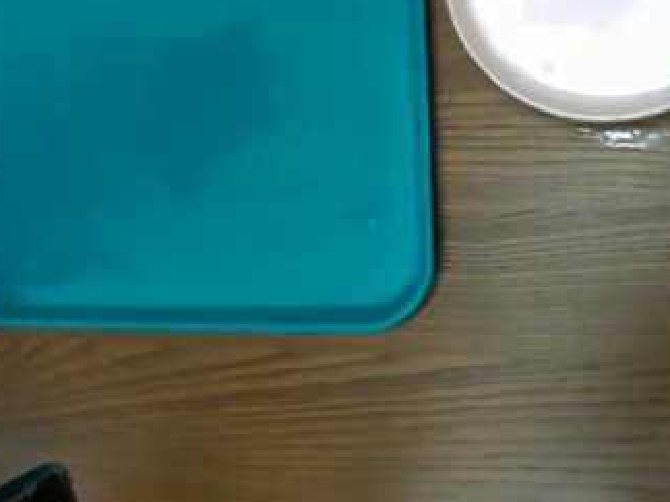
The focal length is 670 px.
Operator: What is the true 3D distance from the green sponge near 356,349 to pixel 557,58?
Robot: not visible
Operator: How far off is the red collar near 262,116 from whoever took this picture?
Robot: red collar not found
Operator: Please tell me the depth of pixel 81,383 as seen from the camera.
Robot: 54.9 centimetres
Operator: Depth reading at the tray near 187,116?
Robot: 49.1 centimetres
